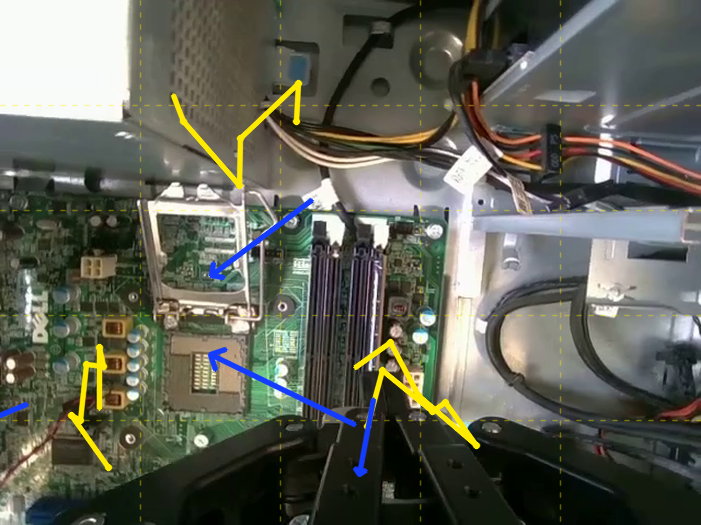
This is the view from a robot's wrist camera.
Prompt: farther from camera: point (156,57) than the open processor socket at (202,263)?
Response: Nope.

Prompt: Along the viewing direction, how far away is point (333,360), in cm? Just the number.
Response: 22

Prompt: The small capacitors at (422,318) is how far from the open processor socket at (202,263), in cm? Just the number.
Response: 11

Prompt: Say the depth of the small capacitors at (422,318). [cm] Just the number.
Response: 21

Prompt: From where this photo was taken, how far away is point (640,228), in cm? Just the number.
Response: 10

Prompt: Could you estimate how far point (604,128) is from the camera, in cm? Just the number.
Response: 20

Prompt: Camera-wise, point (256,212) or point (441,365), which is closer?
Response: point (256,212)

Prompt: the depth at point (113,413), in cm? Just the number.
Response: 22

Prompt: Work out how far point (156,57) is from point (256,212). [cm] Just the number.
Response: 12

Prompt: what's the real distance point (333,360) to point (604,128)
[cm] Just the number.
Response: 17

